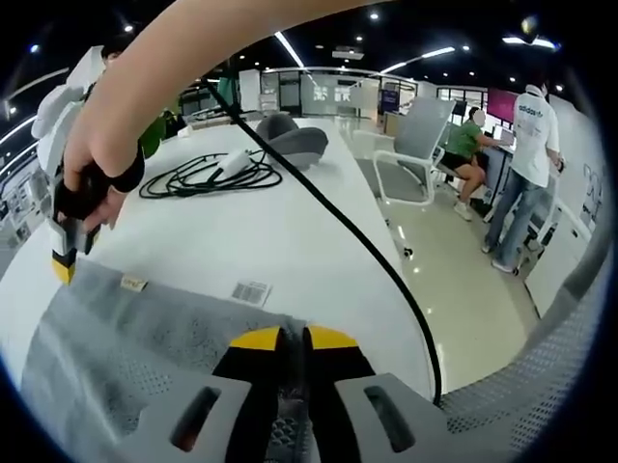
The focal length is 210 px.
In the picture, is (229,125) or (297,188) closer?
(297,188)

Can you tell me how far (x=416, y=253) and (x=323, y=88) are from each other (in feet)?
17.47

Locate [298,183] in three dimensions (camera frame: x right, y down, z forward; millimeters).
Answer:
(-5, -81, 317)

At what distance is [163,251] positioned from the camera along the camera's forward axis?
189 mm

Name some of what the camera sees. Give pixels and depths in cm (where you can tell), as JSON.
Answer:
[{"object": "grey towel", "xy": [125, 347]}, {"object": "coiled cable", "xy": [209, 175]}, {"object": "white table", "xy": [241, 231], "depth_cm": 21.6}, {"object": "office chair", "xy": [414, 145], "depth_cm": 93.6}, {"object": "black cable", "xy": [360, 237]}]

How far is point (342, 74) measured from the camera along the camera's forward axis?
4.41m

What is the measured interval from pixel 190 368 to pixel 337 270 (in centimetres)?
13.9

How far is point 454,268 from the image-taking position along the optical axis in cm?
120.1

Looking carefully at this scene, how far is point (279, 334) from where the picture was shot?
0.336 feet

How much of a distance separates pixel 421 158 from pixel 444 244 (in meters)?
0.95

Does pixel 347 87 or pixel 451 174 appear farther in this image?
pixel 347 87

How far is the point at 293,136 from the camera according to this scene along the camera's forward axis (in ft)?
1.02

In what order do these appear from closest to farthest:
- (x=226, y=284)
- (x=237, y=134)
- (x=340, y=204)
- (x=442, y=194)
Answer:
(x=226, y=284) < (x=340, y=204) < (x=237, y=134) < (x=442, y=194)

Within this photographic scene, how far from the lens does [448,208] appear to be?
74.47 inches

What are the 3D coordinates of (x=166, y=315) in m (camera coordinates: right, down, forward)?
(-0.108, 0.064, 0.128)

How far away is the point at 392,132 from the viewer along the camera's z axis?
4.41 m

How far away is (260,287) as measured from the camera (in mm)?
157

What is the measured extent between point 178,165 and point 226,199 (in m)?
0.32
